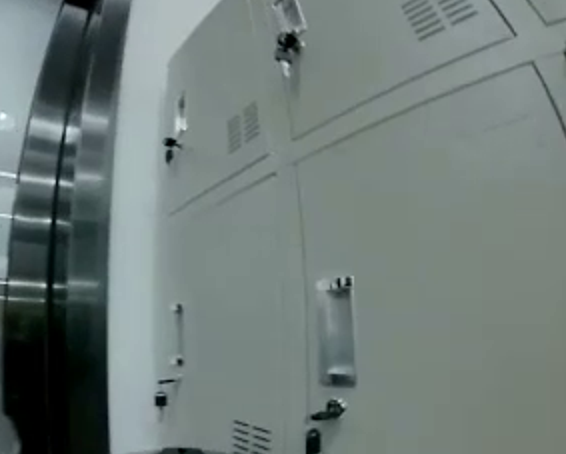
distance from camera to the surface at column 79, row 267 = 0.44m.
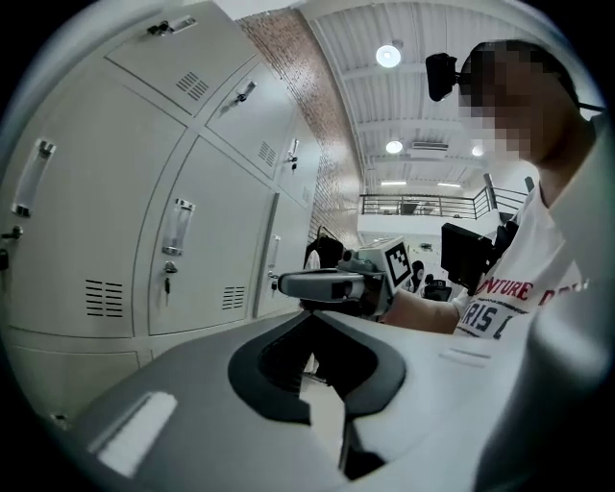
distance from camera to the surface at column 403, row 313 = 0.20m.
